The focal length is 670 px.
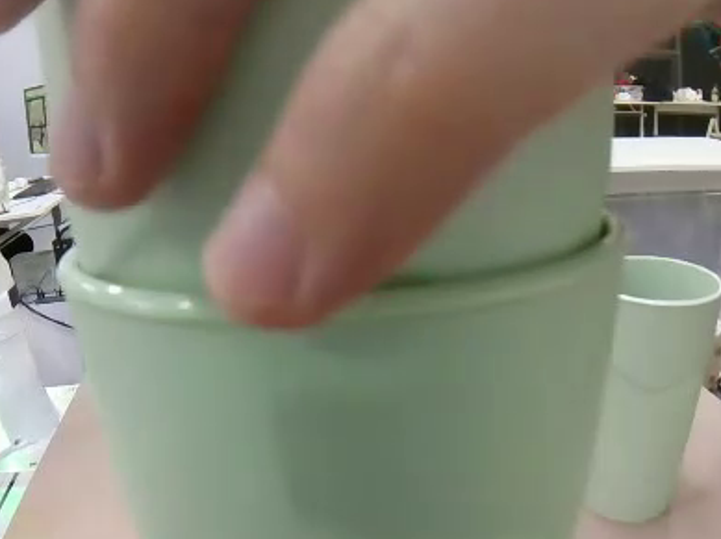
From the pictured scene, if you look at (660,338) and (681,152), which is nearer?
(660,338)

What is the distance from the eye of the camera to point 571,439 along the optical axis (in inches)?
2.99

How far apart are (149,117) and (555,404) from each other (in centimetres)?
5.3

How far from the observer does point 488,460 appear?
0.071m

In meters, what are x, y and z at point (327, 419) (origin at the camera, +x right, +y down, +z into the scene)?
(-0.003, 0.016, 0.067)

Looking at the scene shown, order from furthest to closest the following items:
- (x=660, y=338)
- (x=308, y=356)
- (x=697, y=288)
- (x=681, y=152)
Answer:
(x=681, y=152)
(x=697, y=288)
(x=660, y=338)
(x=308, y=356)

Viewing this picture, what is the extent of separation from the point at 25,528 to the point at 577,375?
19.18 inches

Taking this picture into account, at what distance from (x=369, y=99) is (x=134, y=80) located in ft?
0.082

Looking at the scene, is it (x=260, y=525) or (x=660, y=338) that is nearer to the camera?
(x=260, y=525)

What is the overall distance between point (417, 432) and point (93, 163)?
0.148 feet

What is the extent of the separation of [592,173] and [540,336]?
0.018 meters

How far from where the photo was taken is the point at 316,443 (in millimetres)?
68

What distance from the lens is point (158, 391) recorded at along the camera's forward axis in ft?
0.228

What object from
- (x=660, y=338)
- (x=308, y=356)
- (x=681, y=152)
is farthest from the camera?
(x=681, y=152)

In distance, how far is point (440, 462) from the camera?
71 mm

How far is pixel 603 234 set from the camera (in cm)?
7.2

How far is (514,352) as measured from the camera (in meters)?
0.067

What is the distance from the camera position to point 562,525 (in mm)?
82

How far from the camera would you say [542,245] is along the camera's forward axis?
0.215 feet

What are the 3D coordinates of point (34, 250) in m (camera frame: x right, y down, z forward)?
(-1.319, -0.091, 2.461)

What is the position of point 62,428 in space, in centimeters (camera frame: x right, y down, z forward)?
(-28.4, 15.0, 57.3)

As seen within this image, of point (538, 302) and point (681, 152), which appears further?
point (681, 152)
